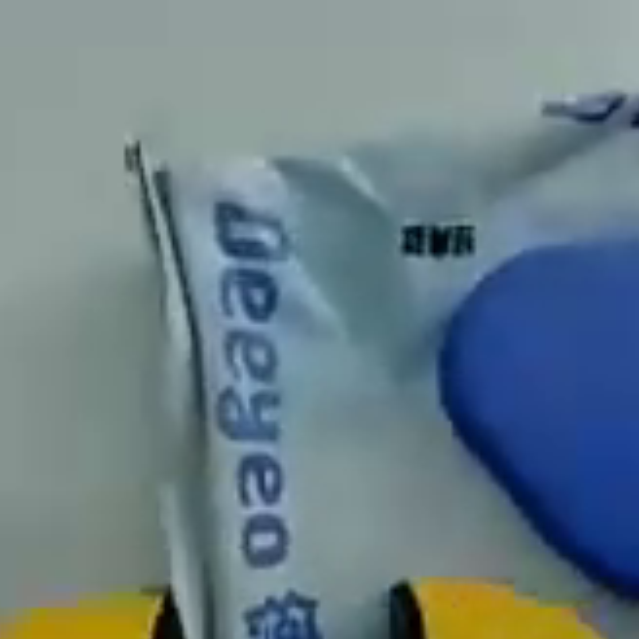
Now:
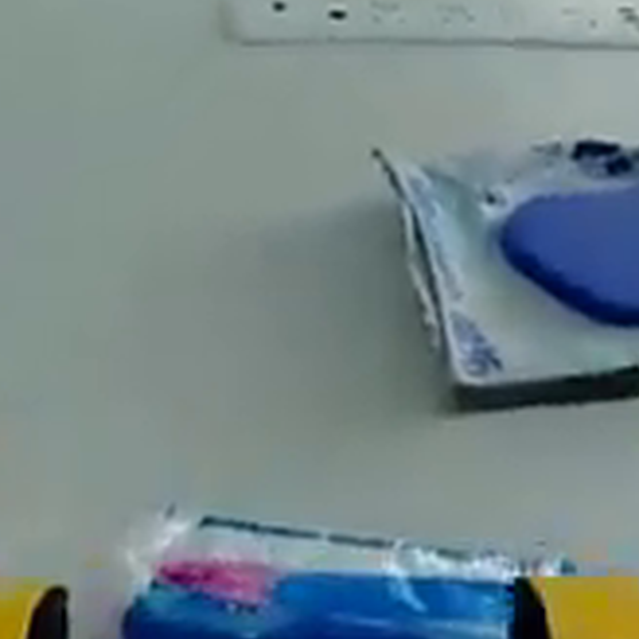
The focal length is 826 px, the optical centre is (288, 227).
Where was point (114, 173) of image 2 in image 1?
[76, 5]
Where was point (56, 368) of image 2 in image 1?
[75, 472]
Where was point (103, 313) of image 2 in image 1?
[132, 328]
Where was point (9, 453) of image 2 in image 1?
out of view
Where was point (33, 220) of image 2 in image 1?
out of view
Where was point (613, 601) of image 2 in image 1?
on the gripper
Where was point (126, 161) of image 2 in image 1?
out of view
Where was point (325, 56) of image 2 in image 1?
out of view
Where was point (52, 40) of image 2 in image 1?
out of view
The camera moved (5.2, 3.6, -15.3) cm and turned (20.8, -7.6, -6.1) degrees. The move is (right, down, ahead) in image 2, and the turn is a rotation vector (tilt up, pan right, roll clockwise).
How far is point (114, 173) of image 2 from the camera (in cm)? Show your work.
In image 1: (76, 5)
Lens distortion: too large to triangulate
Estimated depth ≈ 33.9 cm
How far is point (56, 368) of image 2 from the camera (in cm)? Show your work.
In image 1: (75, 472)
Lens distortion: too large to triangulate
Estimated depth ≈ 26.6 cm
